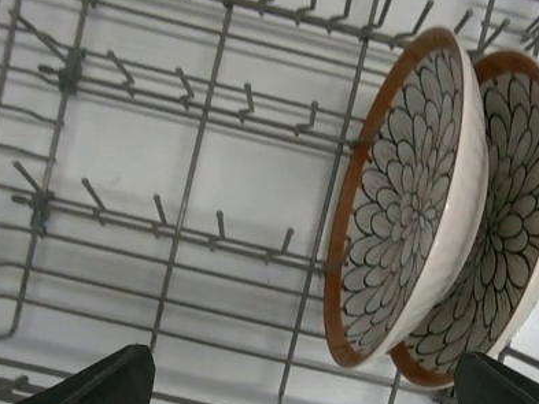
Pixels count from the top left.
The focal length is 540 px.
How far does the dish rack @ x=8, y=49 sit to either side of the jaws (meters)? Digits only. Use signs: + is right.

-0.235

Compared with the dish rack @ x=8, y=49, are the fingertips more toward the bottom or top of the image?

Bottom

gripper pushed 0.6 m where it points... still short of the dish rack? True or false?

False

